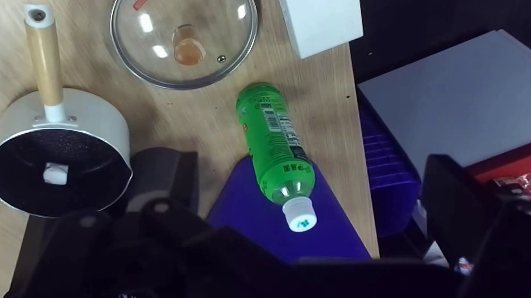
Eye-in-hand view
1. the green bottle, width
5.9 cm
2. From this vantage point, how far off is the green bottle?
45.1 cm
